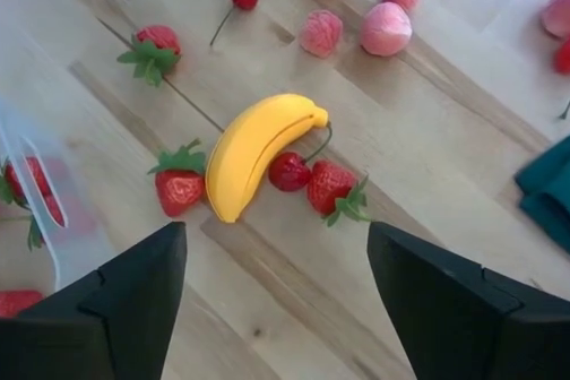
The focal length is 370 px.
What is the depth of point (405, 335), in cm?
8.9
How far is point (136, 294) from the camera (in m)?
0.07
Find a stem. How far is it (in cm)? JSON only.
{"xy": [564, 113], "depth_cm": 23.9}
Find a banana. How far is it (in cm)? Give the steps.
Position in the image: (273, 123)
Edge pixels: (208, 198), (304, 97)
Span in pixels = sqrt((304 - 208)^2 + (198 - 97)^2) = 139 px
Physical span: about 8.7 cm
Distance from the camera = focal length * physical span / span in pixels = 370 * 8.7 / 139 = 23.2 cm
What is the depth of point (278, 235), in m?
0.24
